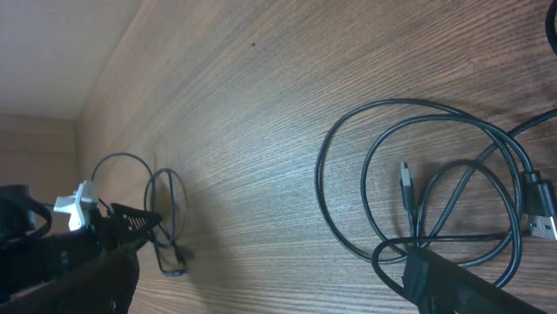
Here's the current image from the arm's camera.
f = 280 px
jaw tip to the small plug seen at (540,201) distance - 13.7 cm
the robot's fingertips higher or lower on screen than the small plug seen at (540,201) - lower
